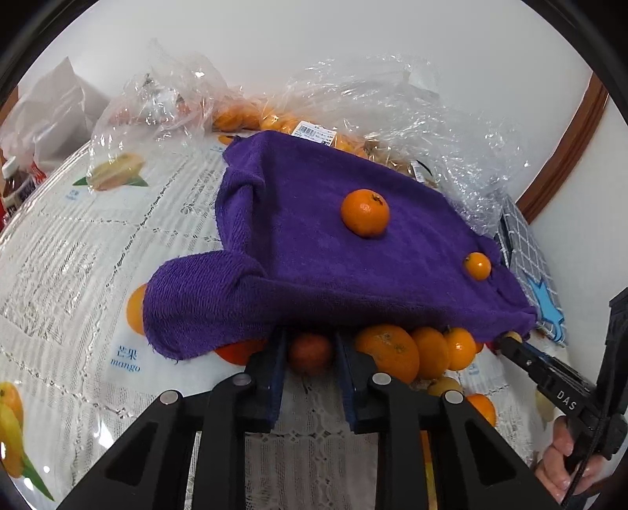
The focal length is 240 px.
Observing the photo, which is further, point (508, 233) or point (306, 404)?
point (508, 233)

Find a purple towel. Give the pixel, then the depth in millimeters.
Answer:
(314, 251), 177 millimeters

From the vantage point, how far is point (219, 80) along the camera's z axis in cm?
22.6

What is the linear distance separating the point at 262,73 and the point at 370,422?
45.3 centimetres

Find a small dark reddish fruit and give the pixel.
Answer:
(310, 351)

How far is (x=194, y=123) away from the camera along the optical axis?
21.8 cm

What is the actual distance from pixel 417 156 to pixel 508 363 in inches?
12.22

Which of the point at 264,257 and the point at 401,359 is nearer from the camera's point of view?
the point at 401,359

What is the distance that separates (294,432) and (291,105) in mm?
387

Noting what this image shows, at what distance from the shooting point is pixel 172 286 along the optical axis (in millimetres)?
91

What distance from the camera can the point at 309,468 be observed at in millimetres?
87

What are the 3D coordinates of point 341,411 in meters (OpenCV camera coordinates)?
(0.016, 0.074, 0.112)

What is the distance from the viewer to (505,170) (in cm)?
25.9

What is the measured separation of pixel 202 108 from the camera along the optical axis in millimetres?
216

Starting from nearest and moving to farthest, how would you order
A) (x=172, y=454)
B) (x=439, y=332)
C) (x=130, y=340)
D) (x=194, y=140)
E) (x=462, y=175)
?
(x=172, y=454)
(x=130, y=340)
(x=439, y=332)
(x=194, y=140)
(x=462, y=175)

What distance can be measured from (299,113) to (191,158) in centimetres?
18.7

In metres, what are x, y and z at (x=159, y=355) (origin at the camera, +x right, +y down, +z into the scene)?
(-0.075, 0.041, 0.097)

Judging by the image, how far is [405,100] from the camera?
1.022ft

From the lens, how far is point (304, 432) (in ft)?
0.33
